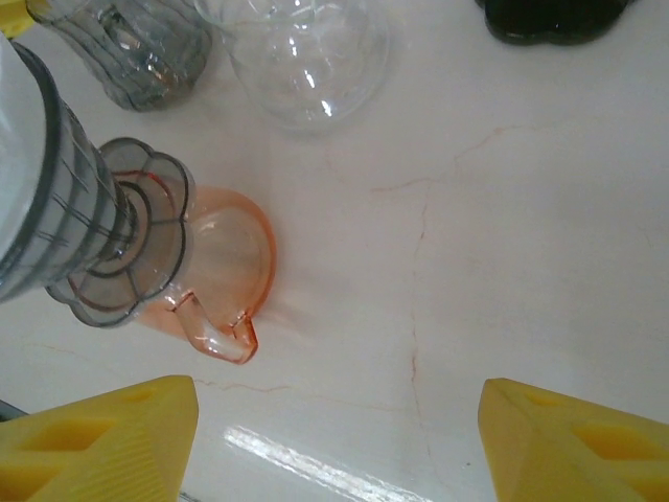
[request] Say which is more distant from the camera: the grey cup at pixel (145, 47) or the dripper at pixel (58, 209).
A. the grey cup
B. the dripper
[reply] A
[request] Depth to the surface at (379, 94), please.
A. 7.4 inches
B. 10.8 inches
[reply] B
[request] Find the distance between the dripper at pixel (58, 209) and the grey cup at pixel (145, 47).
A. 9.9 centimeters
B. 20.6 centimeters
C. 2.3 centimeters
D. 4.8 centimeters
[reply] B
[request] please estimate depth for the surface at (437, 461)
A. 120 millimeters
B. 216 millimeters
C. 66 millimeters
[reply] B
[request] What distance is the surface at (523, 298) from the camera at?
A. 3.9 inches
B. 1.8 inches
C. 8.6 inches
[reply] C
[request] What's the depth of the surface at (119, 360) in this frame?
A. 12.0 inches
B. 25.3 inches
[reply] A
